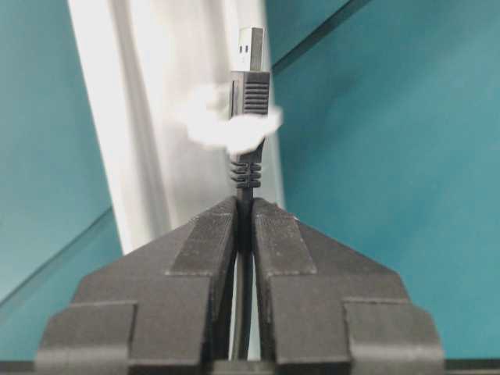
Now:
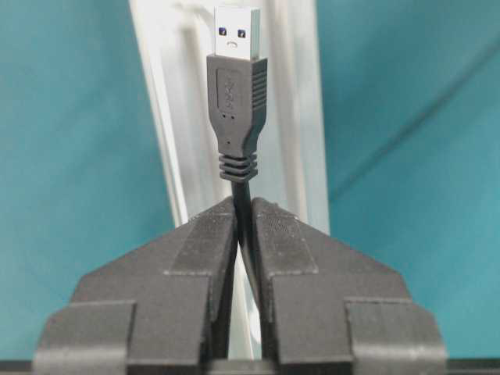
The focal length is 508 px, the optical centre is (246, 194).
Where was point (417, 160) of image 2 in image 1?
[393, 14]
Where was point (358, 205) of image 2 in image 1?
[320, 68]
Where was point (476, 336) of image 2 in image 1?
[490, 262]
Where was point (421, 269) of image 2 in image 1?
[409, 162]
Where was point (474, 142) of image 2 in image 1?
out of view
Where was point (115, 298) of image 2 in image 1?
on the gripper
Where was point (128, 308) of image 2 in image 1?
on the gripper
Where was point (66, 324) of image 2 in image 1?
on the gripper
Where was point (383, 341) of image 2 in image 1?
on the gripper
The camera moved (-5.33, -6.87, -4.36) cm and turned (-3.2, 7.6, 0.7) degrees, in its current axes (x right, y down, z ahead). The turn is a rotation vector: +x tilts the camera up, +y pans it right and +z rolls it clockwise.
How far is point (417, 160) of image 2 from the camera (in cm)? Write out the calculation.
Same point in image 1: (393, 14)
Lens distortion: small
With the camera's turn undone = (393, 14) rotated by (3.2, -7.6, -0.7) degrees = (322, -14)
Disparity in y = -14 - 160 = -174 px
Pixels from centre = -14 - 194 = -208 px
Depth = (focal length * move down - pixels from centre * move ahead) / disparity = (508 * (-6.87) - (-208) * (-4.36)) / (-174) = (-3489.96 - 906.88) / (-174) = -4396.84 / (-174) = 25.3 cm
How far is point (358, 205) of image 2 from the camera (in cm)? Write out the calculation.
Same point in image 1: (320, 68)
Lens distortion: small
With the camera's turn undone = (320, 68) rotated by (3.2, -7.6, -0.7) degrees = (251, 38)
Disparity in y = 38 - 205 = -167 px
Pixels from centre = 38 - 194 = -156 px
Depth = (focal length * move down - pixels from centre * move ahead) / disparity = (508 * (-6.87) - (-156) * (-4.36)) / (-167) = (-3489.96 - 680.16) / (-167) = -4170.12 / (-167) = 25.0 cm
